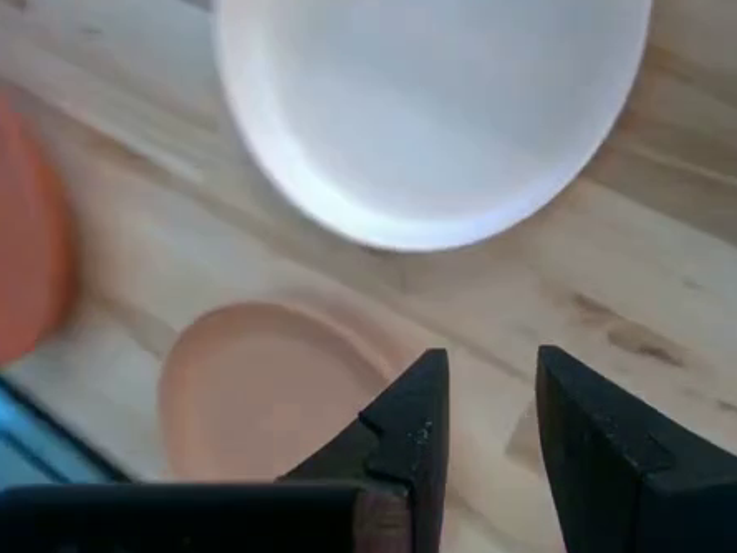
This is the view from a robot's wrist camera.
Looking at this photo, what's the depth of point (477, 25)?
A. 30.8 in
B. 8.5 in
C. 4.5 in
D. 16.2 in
B
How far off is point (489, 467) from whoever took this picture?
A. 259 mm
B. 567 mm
A
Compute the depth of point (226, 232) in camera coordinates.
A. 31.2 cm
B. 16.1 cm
A
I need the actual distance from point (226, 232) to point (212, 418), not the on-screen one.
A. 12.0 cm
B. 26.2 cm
A
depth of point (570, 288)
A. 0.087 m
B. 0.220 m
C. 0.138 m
B
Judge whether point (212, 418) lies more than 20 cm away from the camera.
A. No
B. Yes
B
